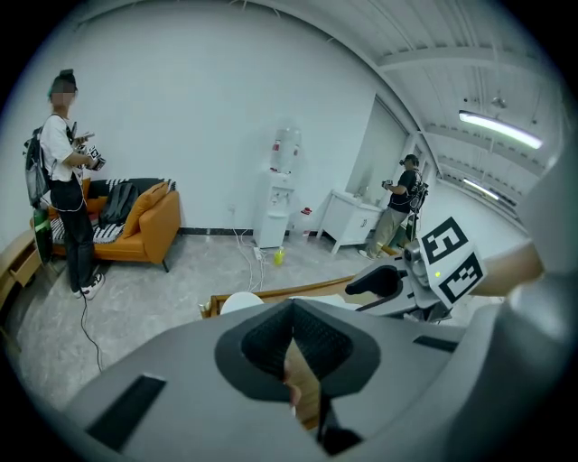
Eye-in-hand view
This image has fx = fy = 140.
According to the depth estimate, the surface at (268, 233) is 149.3 cm from the camera.
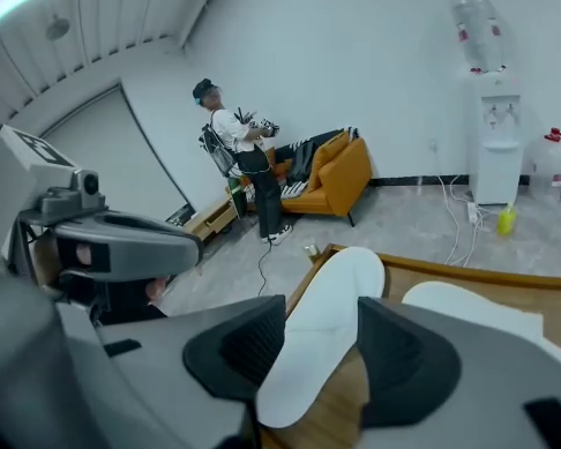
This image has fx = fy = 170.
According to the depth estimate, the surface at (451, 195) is 91.2 cm from the camera.
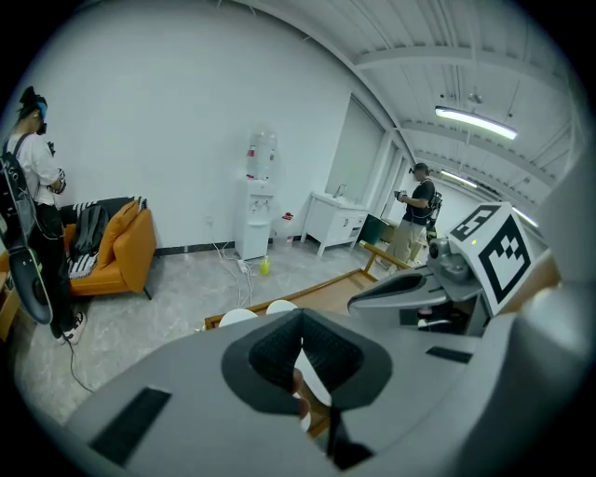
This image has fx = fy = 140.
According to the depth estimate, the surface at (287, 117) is 122.7 cm from the camera.
